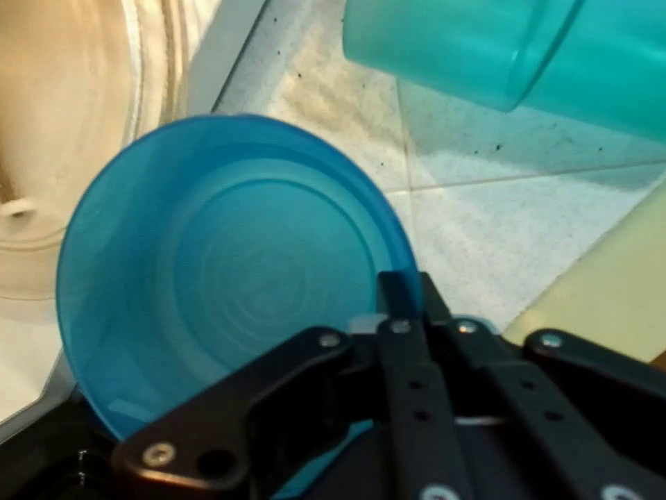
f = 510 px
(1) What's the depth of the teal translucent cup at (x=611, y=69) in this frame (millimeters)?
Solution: 157 mm
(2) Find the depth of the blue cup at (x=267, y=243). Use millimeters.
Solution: 181 mm
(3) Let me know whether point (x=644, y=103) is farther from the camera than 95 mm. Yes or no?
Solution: yes
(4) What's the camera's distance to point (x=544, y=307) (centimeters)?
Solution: 23.9 cm
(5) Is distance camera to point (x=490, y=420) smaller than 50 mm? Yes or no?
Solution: no
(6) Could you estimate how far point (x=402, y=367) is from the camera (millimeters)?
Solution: 103 mm
